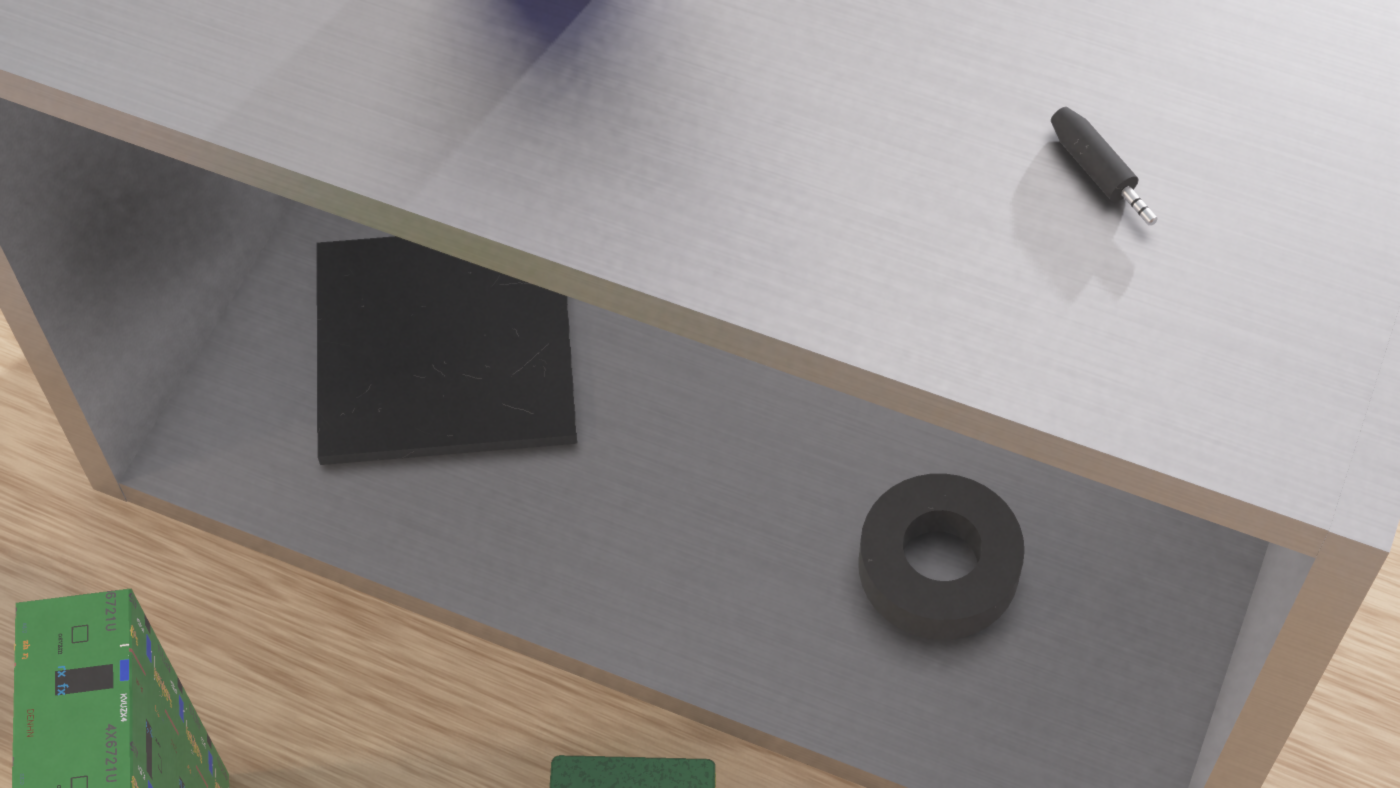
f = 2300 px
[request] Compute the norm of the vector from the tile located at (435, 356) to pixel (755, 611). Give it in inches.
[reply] About 7 inches, straight-line.
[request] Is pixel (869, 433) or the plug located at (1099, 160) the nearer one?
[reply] The plug located at (1099, 160) is the nearer one.
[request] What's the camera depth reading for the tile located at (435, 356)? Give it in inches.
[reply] I'd estimate 39 inches.
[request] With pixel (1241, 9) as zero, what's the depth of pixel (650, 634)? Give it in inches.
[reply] 9 inches farther.
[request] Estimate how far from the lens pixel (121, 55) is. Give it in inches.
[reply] 28 inches, roughly.
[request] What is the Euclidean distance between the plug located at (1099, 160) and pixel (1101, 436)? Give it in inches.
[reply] About 3 inches apart.
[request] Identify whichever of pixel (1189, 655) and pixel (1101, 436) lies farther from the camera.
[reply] My answer is pixel (1189, 655).
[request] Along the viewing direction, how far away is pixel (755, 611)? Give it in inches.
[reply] About 37 inches from the camera.
